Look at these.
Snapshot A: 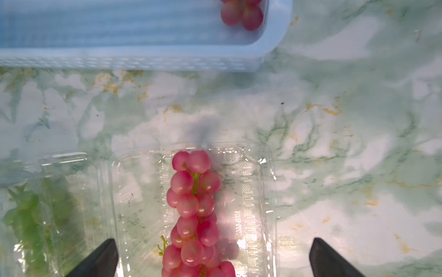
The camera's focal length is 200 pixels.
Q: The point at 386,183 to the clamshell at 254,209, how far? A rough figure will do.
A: 11 cm.
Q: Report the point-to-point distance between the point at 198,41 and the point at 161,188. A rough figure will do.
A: 14 cm.
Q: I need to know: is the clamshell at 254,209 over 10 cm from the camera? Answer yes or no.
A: Yes.
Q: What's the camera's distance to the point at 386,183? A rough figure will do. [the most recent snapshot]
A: 17 cm.
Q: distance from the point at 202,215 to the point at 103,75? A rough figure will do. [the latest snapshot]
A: 18 cm.
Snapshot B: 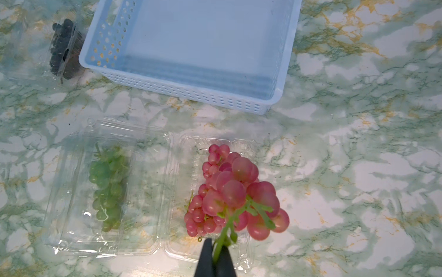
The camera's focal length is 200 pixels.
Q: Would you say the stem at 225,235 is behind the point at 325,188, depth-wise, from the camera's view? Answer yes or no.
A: No.
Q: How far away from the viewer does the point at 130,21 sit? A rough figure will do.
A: 42 cm.
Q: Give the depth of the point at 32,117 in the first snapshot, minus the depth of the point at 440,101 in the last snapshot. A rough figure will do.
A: -11 cm.
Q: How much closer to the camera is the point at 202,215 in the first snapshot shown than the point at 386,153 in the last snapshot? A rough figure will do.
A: 17 cm.
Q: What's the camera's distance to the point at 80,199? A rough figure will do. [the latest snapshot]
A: 36 cm.
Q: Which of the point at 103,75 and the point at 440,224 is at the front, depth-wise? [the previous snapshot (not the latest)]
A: The point at 440,224.
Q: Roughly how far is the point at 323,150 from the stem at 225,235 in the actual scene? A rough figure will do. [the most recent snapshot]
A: 30 cm.
